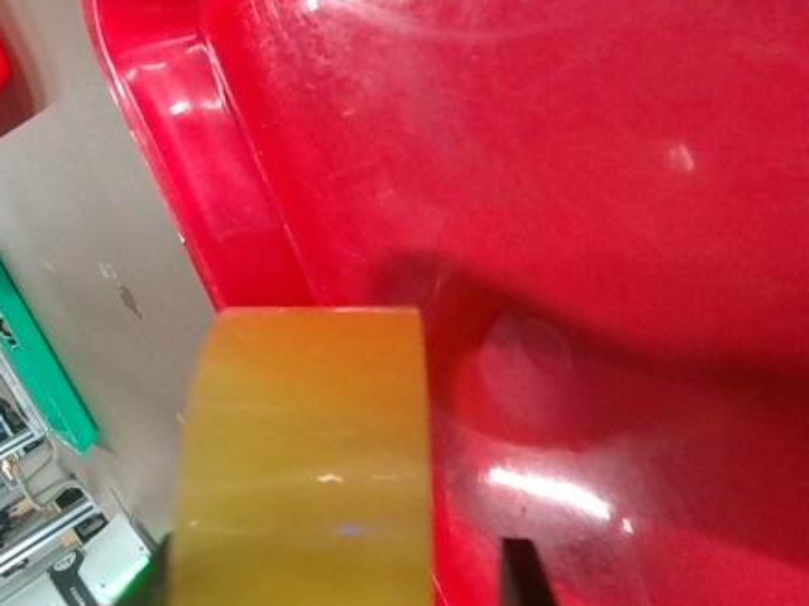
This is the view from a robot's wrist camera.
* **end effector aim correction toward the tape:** Left: 7 millimetres and up: 25 millimetres
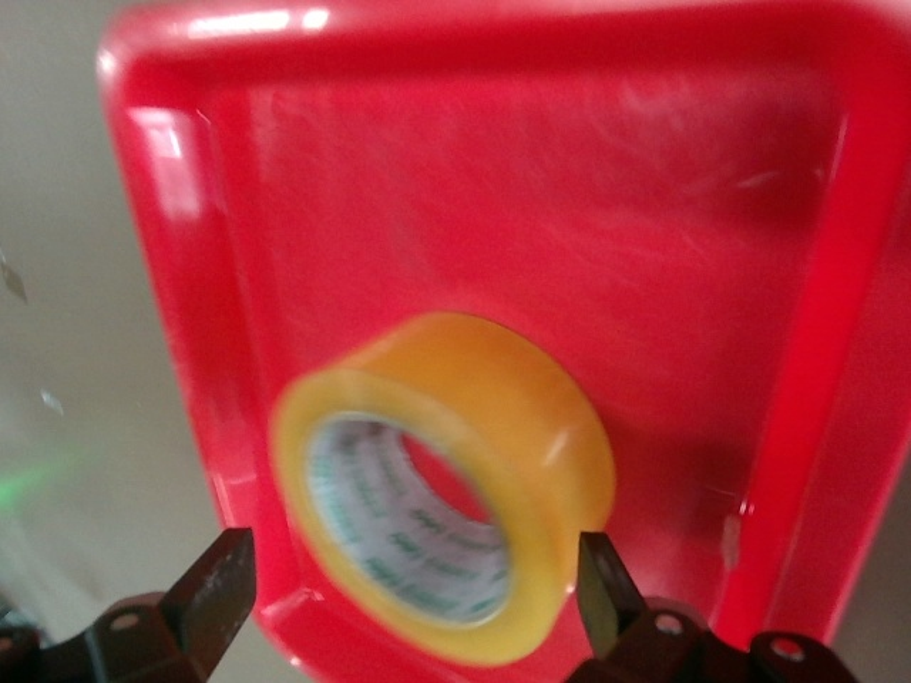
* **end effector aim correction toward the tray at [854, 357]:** Right: 97 millimetres and up: 62 millimetres
